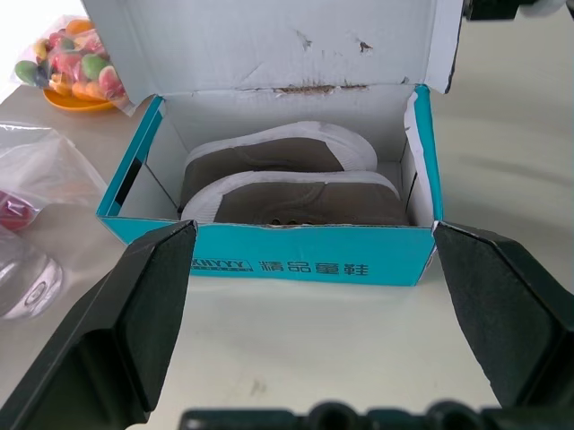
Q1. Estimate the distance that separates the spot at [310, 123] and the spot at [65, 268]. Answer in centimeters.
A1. About 26.0 centimeters.

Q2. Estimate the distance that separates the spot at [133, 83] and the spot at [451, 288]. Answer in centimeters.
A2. About 27.3 centimeters.

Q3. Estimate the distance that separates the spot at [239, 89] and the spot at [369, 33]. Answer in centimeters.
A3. About 10.5 centimeters.

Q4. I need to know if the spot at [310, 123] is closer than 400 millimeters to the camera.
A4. Yes.

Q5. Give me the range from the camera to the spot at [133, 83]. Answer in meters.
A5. About 0.274 meters.

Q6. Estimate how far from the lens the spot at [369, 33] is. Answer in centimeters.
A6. About 23.4 centimeters.

